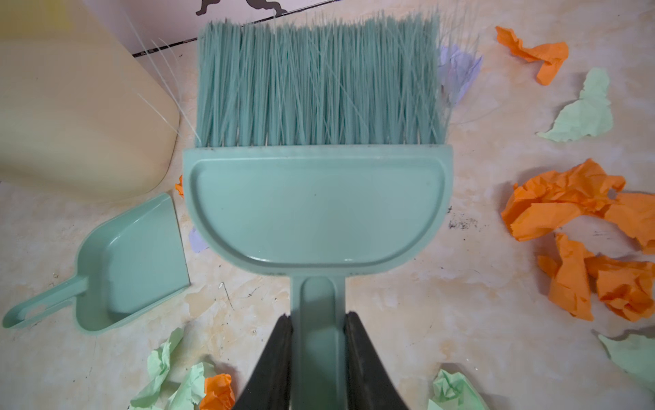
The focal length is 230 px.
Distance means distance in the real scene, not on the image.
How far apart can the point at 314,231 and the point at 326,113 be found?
0.052 metres

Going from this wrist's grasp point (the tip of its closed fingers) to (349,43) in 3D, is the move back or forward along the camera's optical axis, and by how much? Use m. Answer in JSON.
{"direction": "forward", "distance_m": 0.020}

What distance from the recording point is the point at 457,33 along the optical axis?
1.060 ft

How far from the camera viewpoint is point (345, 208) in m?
0.101

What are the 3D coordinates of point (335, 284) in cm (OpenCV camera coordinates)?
(0.7, 3.5, 9.5)

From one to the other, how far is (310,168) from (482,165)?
0.230m

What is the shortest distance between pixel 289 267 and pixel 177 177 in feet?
1.092

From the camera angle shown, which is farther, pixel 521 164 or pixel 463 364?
pixel 521 164

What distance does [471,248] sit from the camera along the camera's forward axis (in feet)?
0.718

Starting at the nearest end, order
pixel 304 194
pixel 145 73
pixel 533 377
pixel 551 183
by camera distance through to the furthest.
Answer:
pixel 304 194, pixel 533 377, pixel 551 183, pixel 145 73

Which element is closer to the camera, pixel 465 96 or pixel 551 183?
pixel 551 183

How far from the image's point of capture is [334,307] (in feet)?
0.302

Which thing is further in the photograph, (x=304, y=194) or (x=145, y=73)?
(x=145, y=73)

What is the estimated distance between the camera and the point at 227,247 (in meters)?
0.101

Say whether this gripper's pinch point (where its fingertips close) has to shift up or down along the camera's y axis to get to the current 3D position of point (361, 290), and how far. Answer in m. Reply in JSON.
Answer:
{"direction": "down", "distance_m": 0.038}

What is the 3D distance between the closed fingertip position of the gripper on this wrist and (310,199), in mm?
49

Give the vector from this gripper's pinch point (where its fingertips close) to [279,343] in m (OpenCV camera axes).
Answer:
(-0.012, -0.005, -0.019)

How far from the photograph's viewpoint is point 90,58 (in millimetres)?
262

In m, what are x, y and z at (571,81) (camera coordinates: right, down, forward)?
(0.283, -0.118, 0.256)

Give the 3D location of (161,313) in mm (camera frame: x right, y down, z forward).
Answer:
(-187, 133, 275)

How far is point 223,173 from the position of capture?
10.4cm

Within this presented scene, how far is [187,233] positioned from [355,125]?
290 mm

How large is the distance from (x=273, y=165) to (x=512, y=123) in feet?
0.944

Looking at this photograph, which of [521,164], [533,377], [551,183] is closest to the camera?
[533,377]

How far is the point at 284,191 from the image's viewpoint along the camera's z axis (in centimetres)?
10.2

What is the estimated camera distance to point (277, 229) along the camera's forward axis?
0.330ft

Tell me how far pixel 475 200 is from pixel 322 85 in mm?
209
